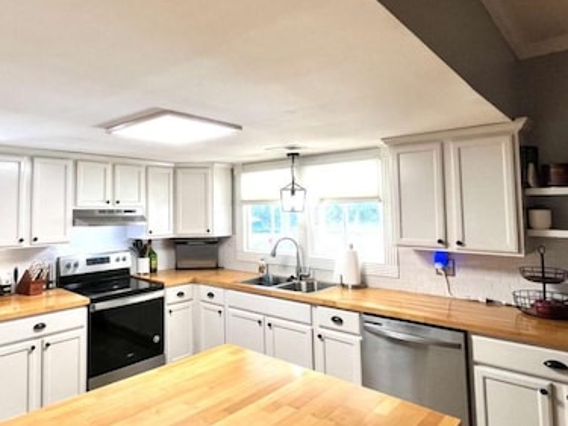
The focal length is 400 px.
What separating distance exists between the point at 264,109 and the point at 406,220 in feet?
5.09

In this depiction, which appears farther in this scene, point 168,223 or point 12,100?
point 168,223

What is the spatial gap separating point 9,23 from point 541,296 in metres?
3.25

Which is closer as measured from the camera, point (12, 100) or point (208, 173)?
point (12, 100)

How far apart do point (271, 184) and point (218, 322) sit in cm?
150

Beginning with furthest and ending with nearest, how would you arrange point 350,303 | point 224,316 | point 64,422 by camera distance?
1. point 224,316
2. point 350,303
3. point 64,422

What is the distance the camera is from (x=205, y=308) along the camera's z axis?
12.8 ft

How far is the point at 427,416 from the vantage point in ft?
5.26

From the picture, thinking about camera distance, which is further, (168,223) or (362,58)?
(168,223)

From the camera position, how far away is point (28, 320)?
2539 millimetres

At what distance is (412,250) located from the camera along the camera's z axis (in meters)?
3.41

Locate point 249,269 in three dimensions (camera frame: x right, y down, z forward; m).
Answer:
(-0.43, 0.61, 4.43)

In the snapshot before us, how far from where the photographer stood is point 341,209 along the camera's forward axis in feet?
12.7

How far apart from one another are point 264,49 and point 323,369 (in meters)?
2.55

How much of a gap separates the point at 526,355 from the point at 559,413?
0.29m

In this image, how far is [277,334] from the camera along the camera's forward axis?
3387 mm

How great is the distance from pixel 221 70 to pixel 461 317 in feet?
7.05

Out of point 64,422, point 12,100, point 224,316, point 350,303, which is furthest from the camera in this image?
point 224,316

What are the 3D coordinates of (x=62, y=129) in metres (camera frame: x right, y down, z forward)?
(-1.40, -0.53, 2.25)

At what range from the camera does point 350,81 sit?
1.66m

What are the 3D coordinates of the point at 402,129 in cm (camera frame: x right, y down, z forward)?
(75, -57, 282)

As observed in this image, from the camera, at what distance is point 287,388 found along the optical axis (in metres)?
1.70

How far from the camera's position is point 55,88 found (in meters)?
1.48
